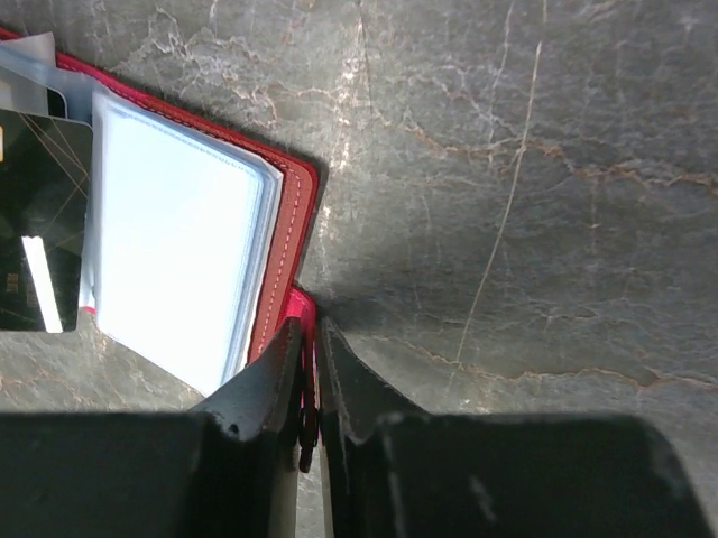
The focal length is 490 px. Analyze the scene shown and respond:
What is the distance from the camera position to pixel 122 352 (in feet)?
0.673

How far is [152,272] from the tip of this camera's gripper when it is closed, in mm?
60

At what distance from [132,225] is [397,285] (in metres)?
0.090

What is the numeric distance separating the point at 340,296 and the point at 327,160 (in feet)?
0.135

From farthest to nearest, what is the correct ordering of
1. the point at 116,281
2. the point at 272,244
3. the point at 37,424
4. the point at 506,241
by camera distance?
the point at 116,281, the point at 272,244, the point at 506,241, the point at 37,424

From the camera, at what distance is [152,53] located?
134mm

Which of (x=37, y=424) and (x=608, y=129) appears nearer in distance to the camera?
(x=37, y=424)

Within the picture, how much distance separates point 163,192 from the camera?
0.145 meters

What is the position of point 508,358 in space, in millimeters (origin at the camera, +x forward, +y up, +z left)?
(134, -24, -40)

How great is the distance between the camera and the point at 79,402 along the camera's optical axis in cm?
24.3

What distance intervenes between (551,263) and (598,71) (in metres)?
0.042

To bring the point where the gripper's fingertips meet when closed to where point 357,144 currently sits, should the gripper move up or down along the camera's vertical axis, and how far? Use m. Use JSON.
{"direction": "up", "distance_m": 0.049}

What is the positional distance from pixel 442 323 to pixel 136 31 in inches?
4.72

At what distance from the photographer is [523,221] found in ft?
0.382

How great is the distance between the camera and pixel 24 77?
0.480 feet

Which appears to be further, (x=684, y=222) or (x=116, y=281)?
(x=116, y=281)

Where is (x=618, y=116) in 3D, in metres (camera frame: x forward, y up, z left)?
(0.101, 0.030, -0.051)

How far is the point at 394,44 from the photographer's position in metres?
0.110

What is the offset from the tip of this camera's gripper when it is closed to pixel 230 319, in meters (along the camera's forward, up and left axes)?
(0.009, 0.001, 0.027)

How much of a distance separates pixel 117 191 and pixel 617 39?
140 mm

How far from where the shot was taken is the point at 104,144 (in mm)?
144

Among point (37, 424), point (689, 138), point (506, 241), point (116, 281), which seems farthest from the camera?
point (116, 281)

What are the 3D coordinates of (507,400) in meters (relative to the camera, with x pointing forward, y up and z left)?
(0.140, -0.037, -0.041)

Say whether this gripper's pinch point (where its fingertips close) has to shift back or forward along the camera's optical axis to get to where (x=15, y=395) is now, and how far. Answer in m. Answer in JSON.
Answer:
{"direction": "forward", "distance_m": 0.124}

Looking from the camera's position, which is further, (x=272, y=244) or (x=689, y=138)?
(x=272, y=244)

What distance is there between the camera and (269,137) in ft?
0.432

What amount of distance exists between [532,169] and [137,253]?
126 millimetres
